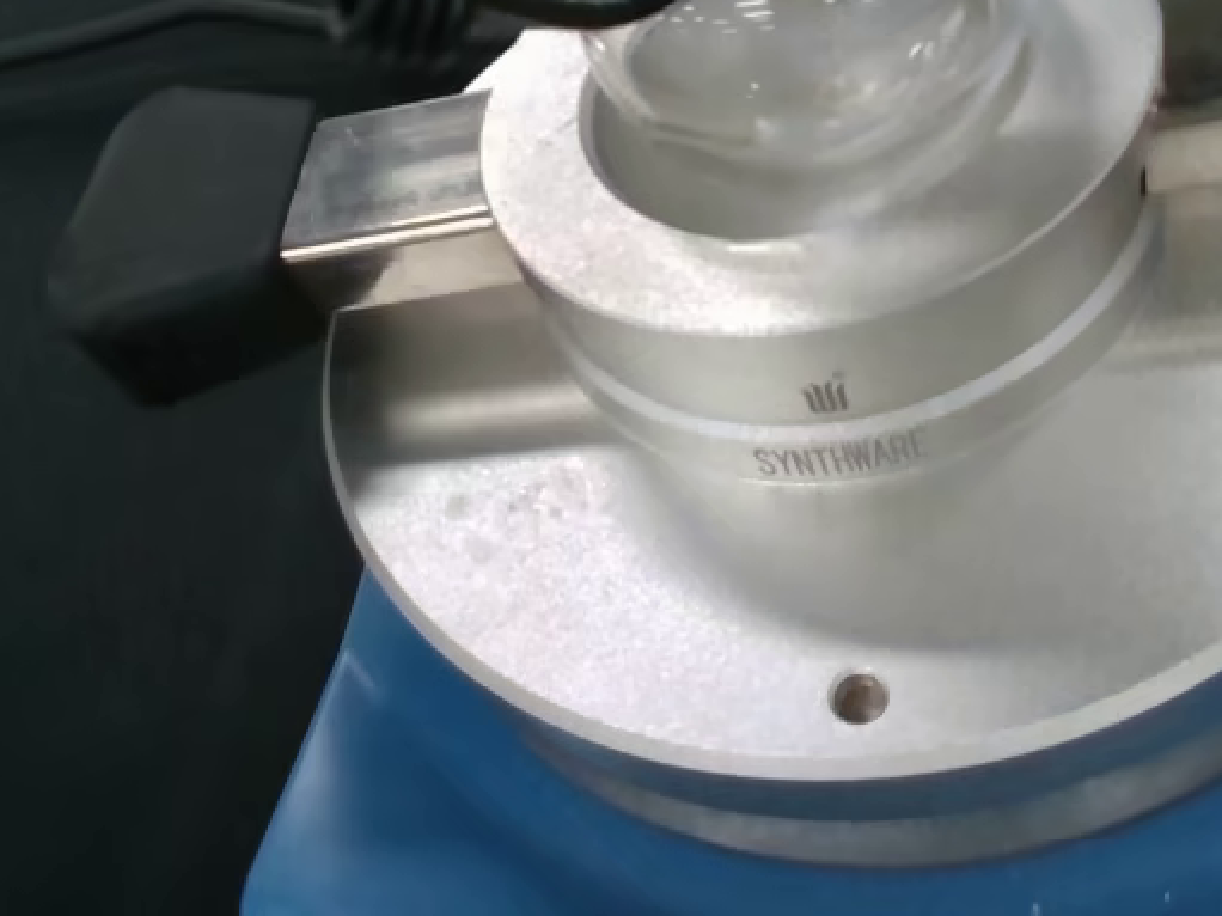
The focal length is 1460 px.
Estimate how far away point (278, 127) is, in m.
0.195
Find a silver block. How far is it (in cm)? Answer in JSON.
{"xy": [852, 388], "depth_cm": 15.3}
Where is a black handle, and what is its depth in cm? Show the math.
Position in the image: (182, 235)
Edges: (59, 247), (279, 242)
Size in pixels = √((279 - 59)² + (247 - 242)²) = 220 px
Actual size ≈ 2.8 cm
Depth = focal length × actual size / size in pixels = 1460 × 2.8 / 220 = 18.6 cm
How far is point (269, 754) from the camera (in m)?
0.268
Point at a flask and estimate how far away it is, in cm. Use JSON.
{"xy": [816, 5], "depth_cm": 15.4}
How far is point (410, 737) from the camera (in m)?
0.196
